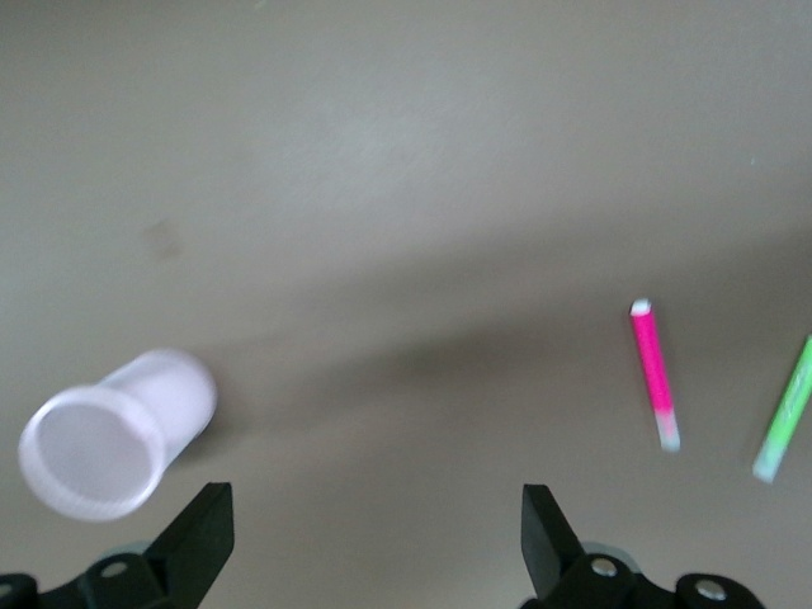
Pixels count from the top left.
Query: The pink marker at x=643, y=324: left or right of the hand? Answer in a sentence.
Result: To center on the pink marker, the arm must translate right.
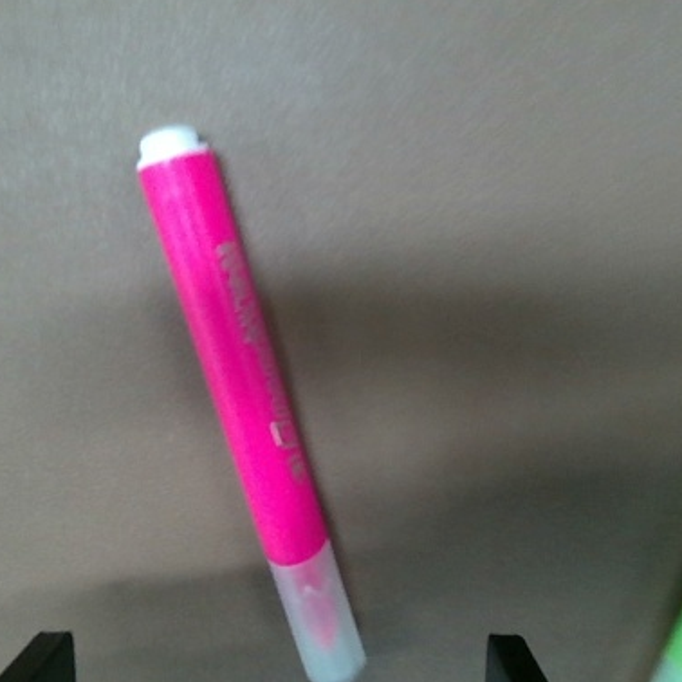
Query: The pink marker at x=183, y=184: left or right of the hand? Answer in a sentence.
Result: To center on the pink marker, the arm must translate left.
